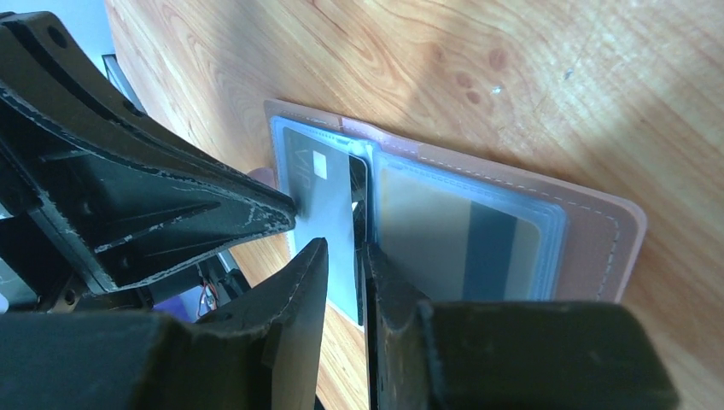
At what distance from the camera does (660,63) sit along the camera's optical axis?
0.218 feet

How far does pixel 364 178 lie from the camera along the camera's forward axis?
132 mm

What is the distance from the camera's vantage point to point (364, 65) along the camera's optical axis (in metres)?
0.124

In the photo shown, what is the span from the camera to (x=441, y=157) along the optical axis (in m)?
0.108

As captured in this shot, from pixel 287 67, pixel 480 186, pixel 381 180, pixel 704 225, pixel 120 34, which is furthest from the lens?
pixel 120 34

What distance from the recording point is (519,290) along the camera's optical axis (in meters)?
0.096

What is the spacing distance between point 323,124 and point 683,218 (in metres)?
0.117

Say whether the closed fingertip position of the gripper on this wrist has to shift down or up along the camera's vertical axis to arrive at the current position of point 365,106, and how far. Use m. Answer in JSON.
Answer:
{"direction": "up", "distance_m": 0.052}

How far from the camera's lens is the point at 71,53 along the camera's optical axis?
13.4 centimetres

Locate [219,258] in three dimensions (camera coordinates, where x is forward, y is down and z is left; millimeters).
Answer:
(377, 57, 143)

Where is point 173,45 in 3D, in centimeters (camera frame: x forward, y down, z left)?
(26.6, -11.5, 13.5)

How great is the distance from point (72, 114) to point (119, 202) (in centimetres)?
3.8

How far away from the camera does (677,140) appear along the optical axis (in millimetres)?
68

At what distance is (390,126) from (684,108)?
0.252ft

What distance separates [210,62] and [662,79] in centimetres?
22.5

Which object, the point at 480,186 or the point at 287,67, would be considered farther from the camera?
the point at 287,67

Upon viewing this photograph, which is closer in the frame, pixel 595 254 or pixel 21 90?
pixel 595 254

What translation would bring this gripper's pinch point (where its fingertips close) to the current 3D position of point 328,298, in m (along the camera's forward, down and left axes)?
(0.039, 0.031, 0.009)

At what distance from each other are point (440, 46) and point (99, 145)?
115 mm

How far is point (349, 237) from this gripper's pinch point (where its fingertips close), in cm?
0.6

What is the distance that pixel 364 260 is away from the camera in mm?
133

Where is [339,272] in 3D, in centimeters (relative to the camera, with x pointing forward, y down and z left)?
(17.1, 3.3, 0.9)

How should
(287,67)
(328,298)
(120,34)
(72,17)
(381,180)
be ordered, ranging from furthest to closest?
(72,17)
(120,34)
(328,298)
(287,67)
(381,180)

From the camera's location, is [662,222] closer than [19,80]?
Yes

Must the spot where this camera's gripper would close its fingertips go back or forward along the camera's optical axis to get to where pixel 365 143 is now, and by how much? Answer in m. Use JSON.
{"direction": "back", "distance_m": 0.023}

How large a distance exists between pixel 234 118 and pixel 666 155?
0.692 ft

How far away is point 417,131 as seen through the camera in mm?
116
